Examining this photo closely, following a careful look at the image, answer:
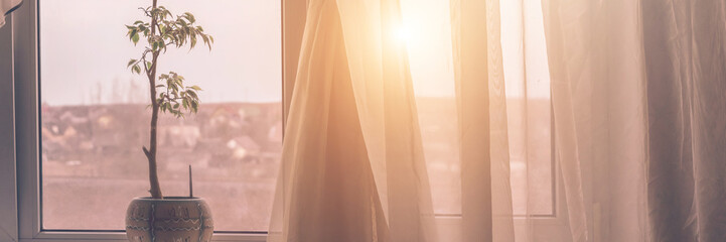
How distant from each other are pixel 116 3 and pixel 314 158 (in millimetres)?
765

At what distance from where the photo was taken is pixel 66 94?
1.72 meters

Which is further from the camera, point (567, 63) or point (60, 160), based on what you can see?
point (60, 160)

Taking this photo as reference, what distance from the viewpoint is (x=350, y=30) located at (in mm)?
1341

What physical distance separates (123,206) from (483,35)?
1.04 meters

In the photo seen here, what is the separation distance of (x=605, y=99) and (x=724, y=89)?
235 mm

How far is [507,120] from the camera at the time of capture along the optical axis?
1322 mm

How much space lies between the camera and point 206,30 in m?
1.69

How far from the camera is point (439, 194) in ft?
4.42

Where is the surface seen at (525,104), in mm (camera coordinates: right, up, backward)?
(329, 34, -1307)

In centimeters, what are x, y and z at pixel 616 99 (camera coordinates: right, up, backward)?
(52, 4, -132)

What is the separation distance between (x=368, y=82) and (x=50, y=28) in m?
0.95

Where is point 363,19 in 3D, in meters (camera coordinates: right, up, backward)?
(0.00, 0.21, -1.35)

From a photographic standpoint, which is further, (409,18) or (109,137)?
(109,137)

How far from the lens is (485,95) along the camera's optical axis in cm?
129

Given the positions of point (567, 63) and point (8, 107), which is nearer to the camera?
point (567, 63)

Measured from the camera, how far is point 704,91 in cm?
130

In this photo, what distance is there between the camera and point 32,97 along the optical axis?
1.68 m

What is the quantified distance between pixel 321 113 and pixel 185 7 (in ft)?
1.88

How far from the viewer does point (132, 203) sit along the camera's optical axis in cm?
145

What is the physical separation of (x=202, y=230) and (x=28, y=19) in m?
0.77
